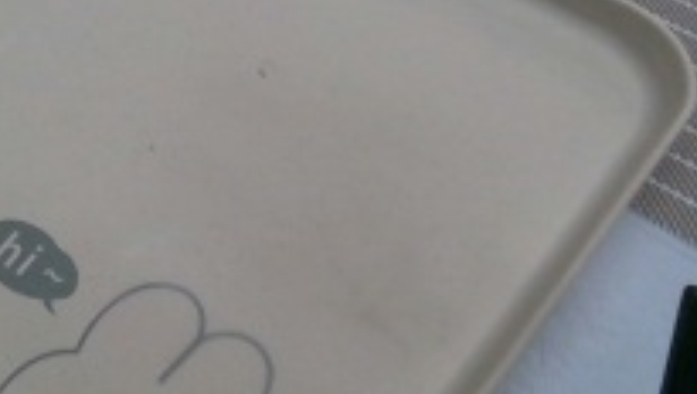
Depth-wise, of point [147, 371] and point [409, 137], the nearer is point [147, 371].
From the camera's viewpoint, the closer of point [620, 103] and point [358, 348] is point [358, 348].
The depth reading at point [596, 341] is 20 cm.
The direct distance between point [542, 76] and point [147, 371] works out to 15 cm.
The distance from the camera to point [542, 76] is 25 cm.
